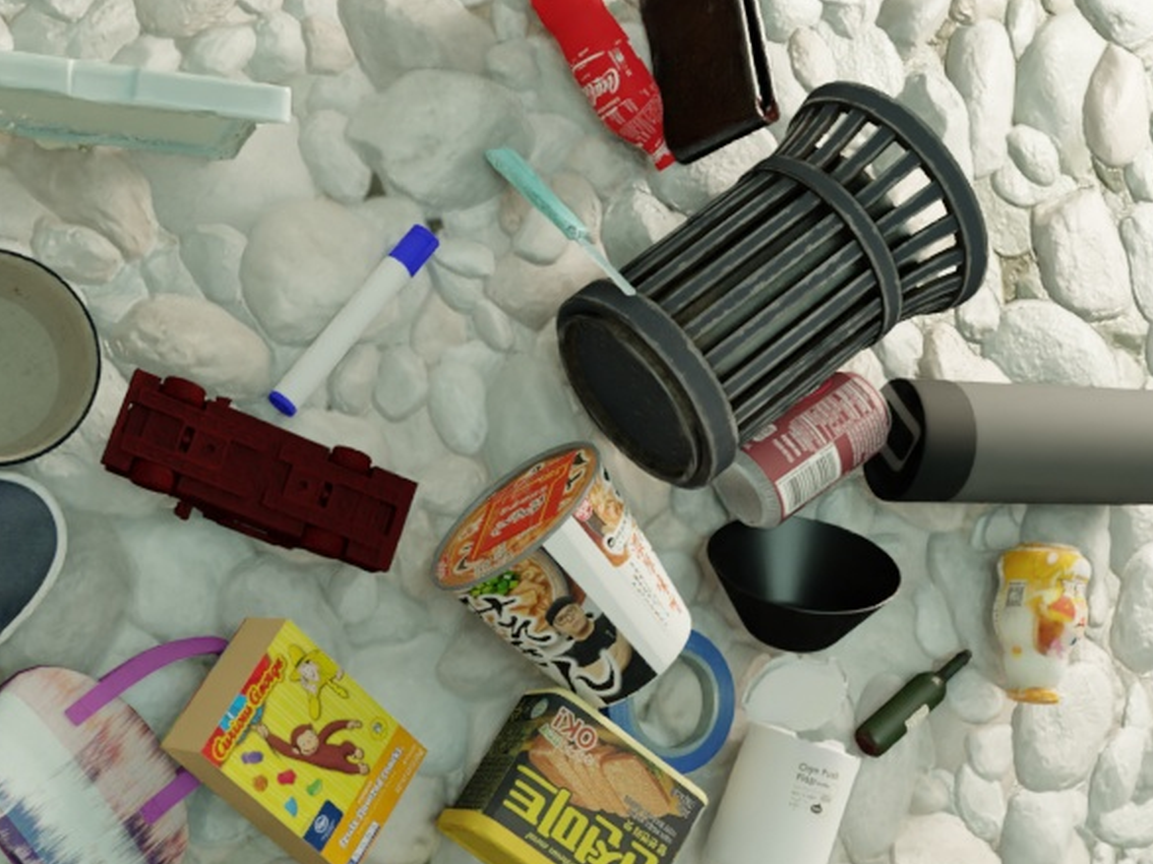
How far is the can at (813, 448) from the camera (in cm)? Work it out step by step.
Opposite edges: (727, 511), (881, 392)
Real span ≈ 12.6 cm
Apparent span = √((881 − 727)² + (511 − 392)²) = 195 px
Focal length ≈ 1810 px
Depth = focal length × real span / apparent span = 1810 × 12.6 / 195 = 117.0 cm
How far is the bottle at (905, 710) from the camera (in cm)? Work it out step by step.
Opposite edges: (859, 751), (968, 651)
Real span ≈ 10.0 cm
Apparent span = √((968 − 859)² + (751 − 651)²) = 148 px
Depth = focal length × real span / apparent span = 1810 × 10.0 / 148 = 122.3 cm
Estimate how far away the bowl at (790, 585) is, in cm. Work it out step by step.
Opposite edges: (712, 570), (900, 571)
Real span ≈ 12.0 cm
Apparent span = √((900 − 712)² + (571 − 570)²) = 188 px
Depth = focal length × real span / apparent span = 1810 × 12.0 / 188 = 115.5 cm
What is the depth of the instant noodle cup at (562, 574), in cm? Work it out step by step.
Opposite edges: (500, 482), (639, 691)
Real span ≈ 14.9 cm
Apparent span = √((639 − 500)² + (691 − 482)²) = 251 px
Depth = focal length × real span / apparent span = 1810 × 14.9 / 251 = 107.4 cm
